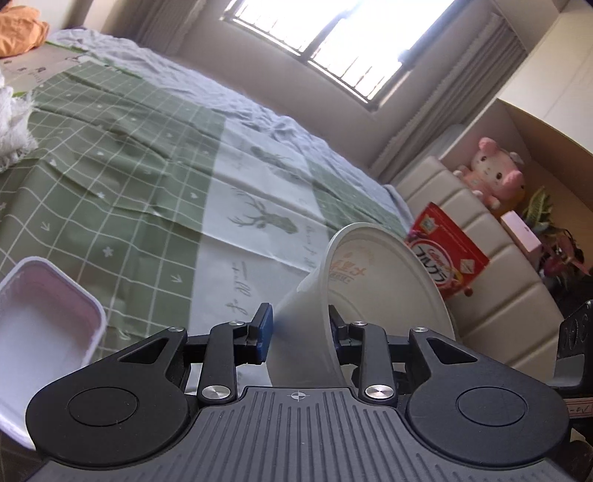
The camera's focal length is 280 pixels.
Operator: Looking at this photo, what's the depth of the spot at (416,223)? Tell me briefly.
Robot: About 0.678 meters.
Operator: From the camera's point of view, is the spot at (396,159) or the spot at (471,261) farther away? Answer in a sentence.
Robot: The spot at (396,159) is further.
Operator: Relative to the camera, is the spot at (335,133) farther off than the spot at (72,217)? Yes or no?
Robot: Yes
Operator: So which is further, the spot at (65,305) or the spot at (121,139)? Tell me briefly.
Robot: Probably the spot at (121,139).
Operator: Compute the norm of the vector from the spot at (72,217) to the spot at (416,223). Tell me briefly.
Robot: 0.730 meters
